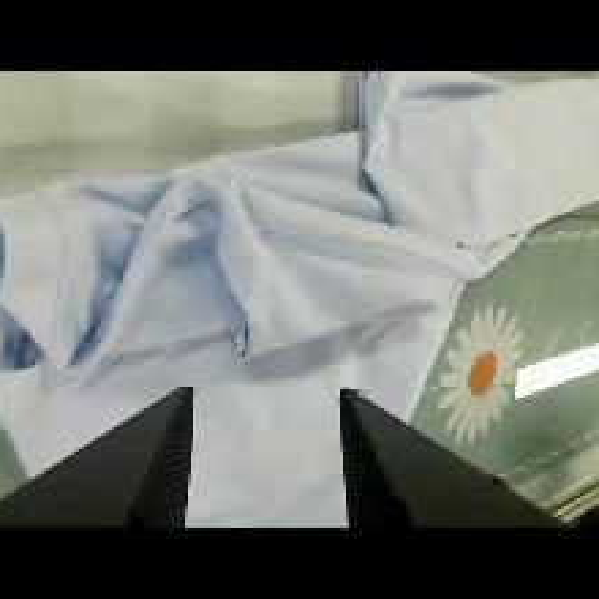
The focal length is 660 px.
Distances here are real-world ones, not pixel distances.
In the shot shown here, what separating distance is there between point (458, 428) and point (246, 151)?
323 mm

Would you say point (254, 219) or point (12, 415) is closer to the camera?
point (12, 415)

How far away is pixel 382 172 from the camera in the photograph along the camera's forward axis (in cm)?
42.9

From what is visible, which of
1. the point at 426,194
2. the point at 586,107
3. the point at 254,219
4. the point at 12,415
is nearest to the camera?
the point at 12,415

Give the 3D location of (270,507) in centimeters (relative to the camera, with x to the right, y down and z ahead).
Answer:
(-1.9, 13.8, 42.9)

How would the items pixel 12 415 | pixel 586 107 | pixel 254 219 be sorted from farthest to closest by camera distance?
pixel 586 107 > pixel 254 219 > pixel 12 415

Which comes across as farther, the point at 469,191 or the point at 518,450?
the point at 518,450

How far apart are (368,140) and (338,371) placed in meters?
0.153

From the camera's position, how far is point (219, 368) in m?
0.375

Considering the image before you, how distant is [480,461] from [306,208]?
12.84 inches

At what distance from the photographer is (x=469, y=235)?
508 mm

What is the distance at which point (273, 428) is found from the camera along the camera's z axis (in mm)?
414

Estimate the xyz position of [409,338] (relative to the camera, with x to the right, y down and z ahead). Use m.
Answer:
(0.081, 0.029, 0.487)

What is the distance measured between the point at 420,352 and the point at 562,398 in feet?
0.837

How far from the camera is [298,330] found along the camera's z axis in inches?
16.12

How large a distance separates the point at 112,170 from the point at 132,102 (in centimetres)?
3.3

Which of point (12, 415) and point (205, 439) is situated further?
point (205, 439)

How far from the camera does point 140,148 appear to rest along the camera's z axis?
12.40 inches

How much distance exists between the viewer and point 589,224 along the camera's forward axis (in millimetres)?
628

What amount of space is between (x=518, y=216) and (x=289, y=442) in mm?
274

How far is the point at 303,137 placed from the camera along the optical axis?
38.0 centimetres

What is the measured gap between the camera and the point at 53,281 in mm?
300

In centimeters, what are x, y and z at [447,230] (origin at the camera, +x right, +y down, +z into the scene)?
(11.0, -5.1, 48.8)
